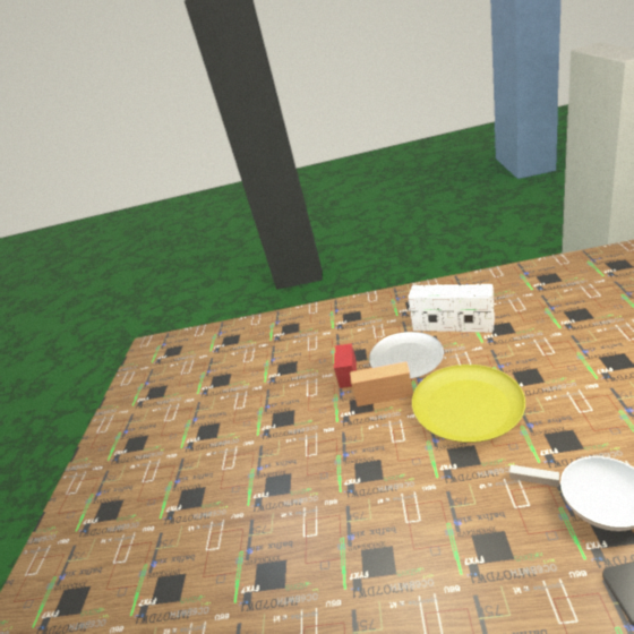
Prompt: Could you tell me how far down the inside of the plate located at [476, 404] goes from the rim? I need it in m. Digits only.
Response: 0.018

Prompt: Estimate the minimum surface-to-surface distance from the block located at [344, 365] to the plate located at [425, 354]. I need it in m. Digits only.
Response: 0.032

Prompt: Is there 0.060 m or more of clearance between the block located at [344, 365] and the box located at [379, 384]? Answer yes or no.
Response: No.

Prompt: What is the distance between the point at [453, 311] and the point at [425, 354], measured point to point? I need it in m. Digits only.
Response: 0.119

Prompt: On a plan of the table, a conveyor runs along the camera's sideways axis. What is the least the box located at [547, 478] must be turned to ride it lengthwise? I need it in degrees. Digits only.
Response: 23

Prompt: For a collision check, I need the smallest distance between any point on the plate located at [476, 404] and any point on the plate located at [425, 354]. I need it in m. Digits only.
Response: 0.016

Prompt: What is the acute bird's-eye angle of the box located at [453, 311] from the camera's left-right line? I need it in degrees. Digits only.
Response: 20

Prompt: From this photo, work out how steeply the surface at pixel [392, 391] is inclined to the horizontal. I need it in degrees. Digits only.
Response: 90

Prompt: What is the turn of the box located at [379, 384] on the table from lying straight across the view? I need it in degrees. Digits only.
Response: 1

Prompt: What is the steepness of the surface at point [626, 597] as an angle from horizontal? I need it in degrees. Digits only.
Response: 1

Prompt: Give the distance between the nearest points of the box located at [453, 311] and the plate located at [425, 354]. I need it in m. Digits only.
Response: 0.023

